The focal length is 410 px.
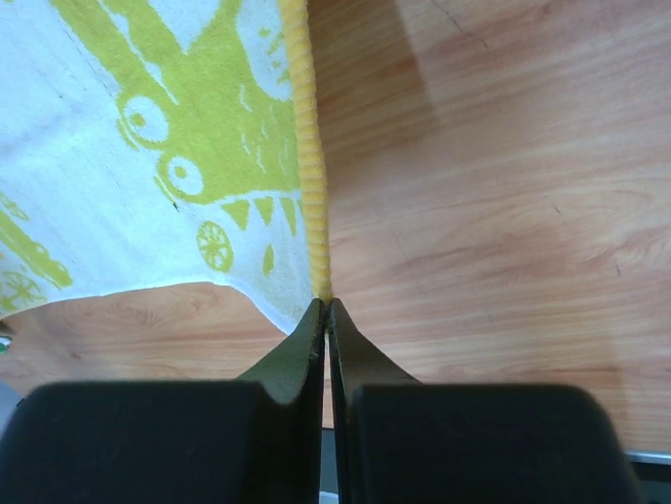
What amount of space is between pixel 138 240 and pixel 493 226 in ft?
0.763

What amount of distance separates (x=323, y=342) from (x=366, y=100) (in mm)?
114

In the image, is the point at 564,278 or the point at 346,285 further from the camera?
the point at 346,285

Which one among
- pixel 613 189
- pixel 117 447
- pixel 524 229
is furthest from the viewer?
pixel 524 229

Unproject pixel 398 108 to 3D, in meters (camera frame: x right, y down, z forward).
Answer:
(0.028, -0.059, 0.169)

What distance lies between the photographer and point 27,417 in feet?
0.108

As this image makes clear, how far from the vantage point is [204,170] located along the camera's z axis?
0.223 m

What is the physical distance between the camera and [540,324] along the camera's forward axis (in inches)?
8.33

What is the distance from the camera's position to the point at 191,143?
0.214 meters

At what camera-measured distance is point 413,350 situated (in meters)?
0.260

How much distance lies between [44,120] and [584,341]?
1.084 ft

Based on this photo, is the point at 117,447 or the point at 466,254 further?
the point at 466,254

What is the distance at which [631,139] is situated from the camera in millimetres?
145

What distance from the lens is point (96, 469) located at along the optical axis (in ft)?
0.098

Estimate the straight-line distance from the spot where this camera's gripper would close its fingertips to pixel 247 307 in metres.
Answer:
0.162

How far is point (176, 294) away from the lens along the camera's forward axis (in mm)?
322

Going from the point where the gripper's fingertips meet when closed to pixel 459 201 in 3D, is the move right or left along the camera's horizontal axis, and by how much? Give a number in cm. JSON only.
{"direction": "right", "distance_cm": 6.0}

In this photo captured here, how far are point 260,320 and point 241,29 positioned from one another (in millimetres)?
198

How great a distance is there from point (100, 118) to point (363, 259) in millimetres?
168

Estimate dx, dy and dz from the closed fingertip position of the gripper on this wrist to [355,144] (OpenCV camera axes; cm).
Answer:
(1.2, -6.9, 3.7)

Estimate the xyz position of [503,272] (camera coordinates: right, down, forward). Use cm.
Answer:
(8.5, 1.1, 20.0)

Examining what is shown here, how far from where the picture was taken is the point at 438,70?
15.5cm

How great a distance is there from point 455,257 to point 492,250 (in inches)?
0.72

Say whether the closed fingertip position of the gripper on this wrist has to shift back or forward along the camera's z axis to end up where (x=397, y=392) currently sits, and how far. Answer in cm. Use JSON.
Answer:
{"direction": "back", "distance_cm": 11.5}

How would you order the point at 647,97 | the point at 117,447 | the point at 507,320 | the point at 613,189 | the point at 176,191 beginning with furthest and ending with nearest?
the point at 176,191, the point at 507,320, the point at 613,189, the point at 647,97, the point at 117,447

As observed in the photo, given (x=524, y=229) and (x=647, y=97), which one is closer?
(x=647, y=97)

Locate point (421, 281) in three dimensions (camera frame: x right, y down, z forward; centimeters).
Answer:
(5.0, 1.7, 22.3)
